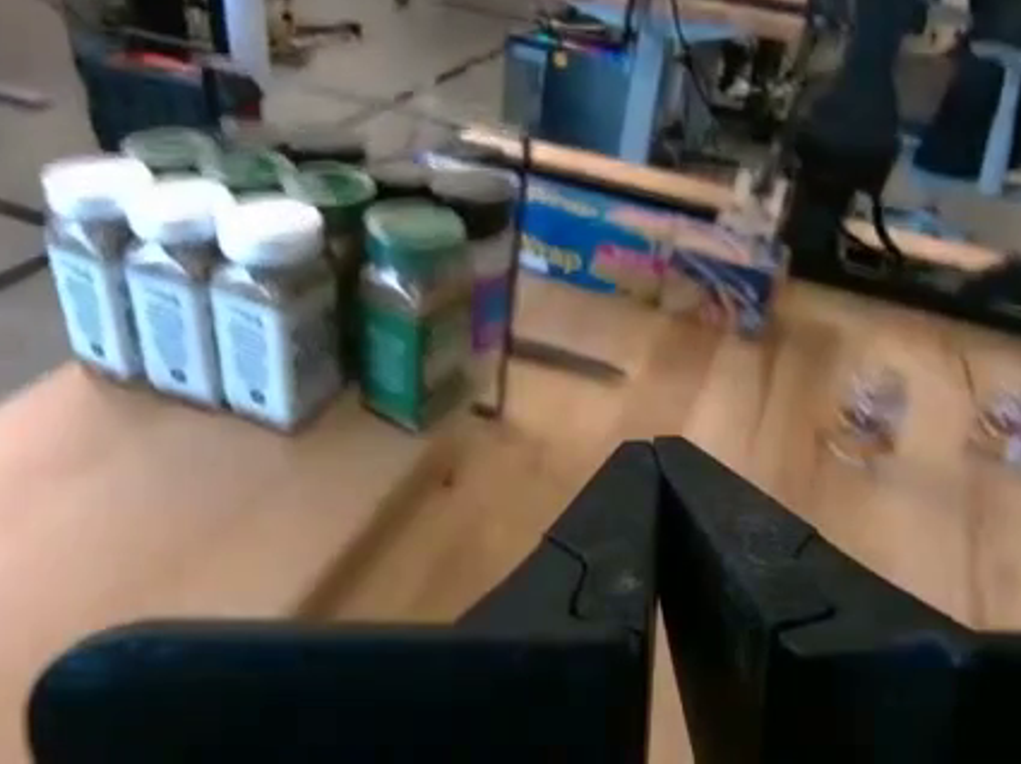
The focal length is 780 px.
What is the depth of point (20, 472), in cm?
34.2
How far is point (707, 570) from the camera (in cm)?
7.5
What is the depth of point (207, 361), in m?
0.368
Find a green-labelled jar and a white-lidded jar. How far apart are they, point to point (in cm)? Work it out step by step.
Green-labelled jar: at (414, 282), depth ≈ 35.2 cm
White-lidded jar: at (94, 183), depth ≈ 34.9 cm
Offset in the image plane ≈ 15.1 cm
Depth offset = 35.2 - 34.9 = 0.3 cm
Straight-line distance = √(offset in the image plane² + depth offset²) = √(15.1² + 0.3²) = 15.1 cm
